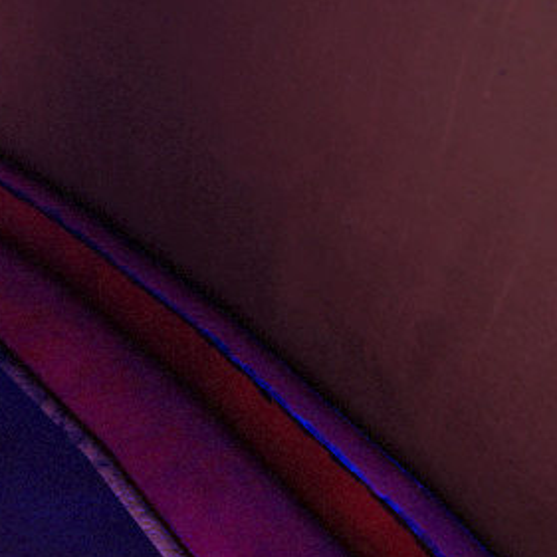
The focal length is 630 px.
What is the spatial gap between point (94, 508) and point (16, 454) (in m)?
1.41

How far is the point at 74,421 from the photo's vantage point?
29.6 feet

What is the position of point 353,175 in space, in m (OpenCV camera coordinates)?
(0.79, -1.02, 6.84)

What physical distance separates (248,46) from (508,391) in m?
4.70

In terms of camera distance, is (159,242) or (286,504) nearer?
(286,504)

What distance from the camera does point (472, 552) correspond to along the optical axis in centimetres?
653

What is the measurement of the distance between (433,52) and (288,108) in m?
1.96

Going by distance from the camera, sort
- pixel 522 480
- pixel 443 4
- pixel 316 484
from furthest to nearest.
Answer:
1. pixel 316 484
2. pixel 522 480
3. pixel 443 4

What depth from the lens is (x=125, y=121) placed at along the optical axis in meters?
9.61

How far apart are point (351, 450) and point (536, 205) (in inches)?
143

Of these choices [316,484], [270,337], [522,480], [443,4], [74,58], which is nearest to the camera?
[443,4]

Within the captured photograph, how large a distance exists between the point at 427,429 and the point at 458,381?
822 mm

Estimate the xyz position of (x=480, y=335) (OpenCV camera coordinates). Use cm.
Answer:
(195, 60, 611)

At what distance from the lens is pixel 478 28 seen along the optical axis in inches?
214

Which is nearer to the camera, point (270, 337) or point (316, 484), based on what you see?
point (316, 484)

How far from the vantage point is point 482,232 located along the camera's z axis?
230 inches

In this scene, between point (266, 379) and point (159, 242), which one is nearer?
point (266, 379)

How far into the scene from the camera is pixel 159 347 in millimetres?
9939

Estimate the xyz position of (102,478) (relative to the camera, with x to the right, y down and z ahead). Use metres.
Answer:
(-2.38, 2.74, 8.25)

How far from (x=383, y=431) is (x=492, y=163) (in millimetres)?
3429

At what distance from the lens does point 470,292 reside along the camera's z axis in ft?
20.0

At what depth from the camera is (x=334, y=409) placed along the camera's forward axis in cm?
805

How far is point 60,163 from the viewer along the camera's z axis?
11235 mm
